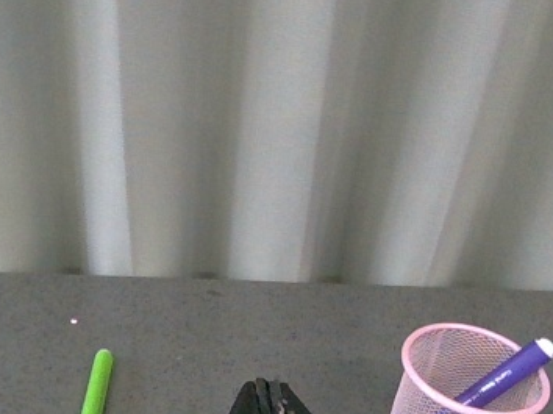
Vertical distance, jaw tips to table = 10.8 inches.
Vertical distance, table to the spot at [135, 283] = 0.0 inches.
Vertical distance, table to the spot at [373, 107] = 7.3 inches.
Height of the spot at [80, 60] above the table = 8.7 inches.
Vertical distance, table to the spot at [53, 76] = 8.0 inches.
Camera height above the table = 13.5 inches.
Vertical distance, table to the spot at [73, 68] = 8.4 inches.
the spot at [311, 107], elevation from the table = 7.6 inches.
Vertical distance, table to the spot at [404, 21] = 10.4 inches.
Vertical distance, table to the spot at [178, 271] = 0.0 inches.
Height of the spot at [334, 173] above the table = 4.7 inches.
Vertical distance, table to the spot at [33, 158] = 4.8 inches.
